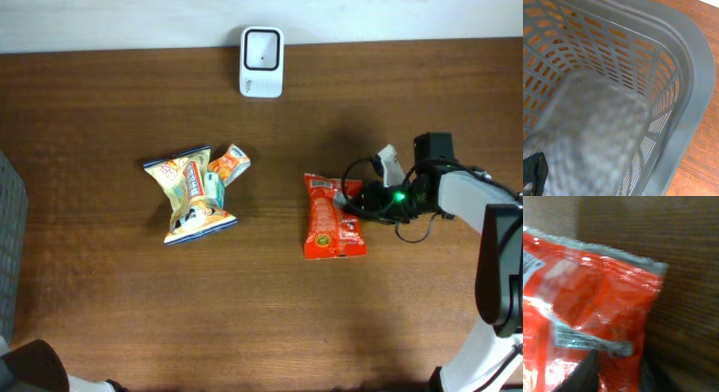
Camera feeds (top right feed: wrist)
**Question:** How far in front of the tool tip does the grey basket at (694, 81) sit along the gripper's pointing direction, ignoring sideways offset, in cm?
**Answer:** around 6.4 centimeters

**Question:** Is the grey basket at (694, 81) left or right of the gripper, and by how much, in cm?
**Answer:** right by 4.9 centimeters

